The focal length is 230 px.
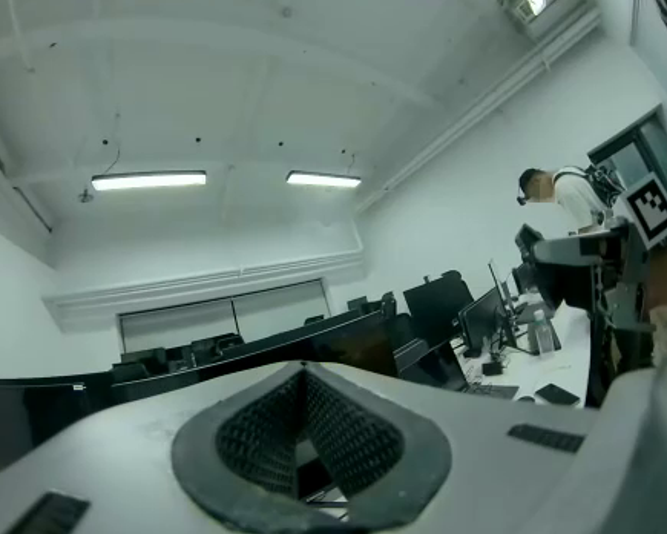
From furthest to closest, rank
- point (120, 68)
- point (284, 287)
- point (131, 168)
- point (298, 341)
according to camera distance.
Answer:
1. point (284, 287)
2. point (131, 168)
3. point (120, 68)
4. point (298, 341)

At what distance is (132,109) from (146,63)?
0.54 meters

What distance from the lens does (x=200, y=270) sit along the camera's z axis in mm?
3159

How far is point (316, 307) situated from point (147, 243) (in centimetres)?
322.2

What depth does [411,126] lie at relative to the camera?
3412mm

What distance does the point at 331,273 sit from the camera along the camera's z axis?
191.03 inches

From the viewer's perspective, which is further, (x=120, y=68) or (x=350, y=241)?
(x=350, y=241)

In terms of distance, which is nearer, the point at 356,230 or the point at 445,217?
the point at 445,217

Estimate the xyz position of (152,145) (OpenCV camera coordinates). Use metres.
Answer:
(-2.068, -1.402, 1.986)

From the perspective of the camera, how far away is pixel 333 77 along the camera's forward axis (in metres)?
2.16

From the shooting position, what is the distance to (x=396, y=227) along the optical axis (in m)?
4.26

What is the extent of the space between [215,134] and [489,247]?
3968mm

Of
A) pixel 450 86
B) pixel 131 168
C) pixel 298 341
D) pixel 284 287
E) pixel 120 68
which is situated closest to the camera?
pixel 298 341

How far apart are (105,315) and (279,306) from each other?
2.91m

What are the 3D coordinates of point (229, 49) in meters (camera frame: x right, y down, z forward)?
(-0.892, -1.961, 1.449)

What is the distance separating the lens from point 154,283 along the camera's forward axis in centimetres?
255.1

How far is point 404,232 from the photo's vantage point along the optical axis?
414.6 centimetres

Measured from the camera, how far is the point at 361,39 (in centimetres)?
174.5

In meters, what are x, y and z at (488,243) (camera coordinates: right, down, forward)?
(2.246, -0.312, 3.074)

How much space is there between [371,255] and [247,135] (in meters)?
3.29

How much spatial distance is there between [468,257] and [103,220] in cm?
561.6

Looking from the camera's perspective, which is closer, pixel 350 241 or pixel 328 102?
pixel 328 102

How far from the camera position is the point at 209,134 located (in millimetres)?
2247
